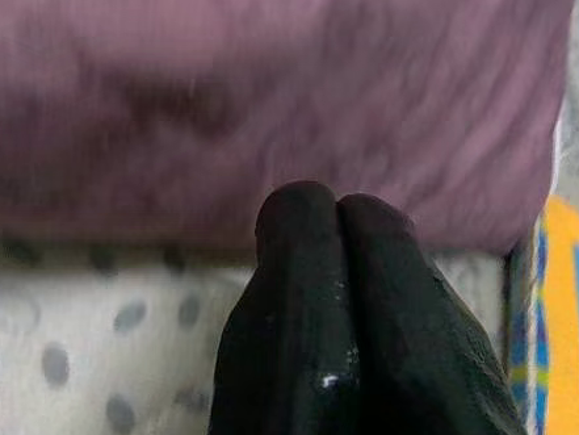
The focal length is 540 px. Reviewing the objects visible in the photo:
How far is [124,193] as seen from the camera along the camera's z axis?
0.096 m

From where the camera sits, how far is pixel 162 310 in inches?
4.64

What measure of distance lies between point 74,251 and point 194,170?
38mm

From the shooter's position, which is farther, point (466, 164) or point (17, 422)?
point (466, 164)

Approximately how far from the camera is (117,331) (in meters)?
0.111

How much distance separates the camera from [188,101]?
0.276 feet

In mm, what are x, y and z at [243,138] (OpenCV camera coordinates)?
(-9, -14, 97)

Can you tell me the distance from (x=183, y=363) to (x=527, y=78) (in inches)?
4.72

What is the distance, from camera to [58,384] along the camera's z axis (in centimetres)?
10.2

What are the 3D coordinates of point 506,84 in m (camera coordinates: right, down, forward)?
(0.059, -0.036, 0.141)

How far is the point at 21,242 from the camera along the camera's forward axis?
11.2 centimetres

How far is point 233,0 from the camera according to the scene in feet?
0.256

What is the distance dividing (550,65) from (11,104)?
14.7 centimetres

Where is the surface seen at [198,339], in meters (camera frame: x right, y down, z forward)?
(-0.020, 0.027, 0.119)

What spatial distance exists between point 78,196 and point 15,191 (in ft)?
0.033

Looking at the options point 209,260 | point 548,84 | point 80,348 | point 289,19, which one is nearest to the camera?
point 289,19

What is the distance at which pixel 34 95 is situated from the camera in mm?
72

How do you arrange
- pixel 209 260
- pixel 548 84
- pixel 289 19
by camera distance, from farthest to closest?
1. pixel 548 84
2. pixel 209 260
3. pixel 289 19

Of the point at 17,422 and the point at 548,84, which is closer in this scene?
the point at 17,422

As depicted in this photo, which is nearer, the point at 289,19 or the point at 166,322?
the point at 289,19

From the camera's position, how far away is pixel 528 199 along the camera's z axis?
163 millimetres

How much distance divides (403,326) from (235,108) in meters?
0.048

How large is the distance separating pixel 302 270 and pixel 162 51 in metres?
0.037
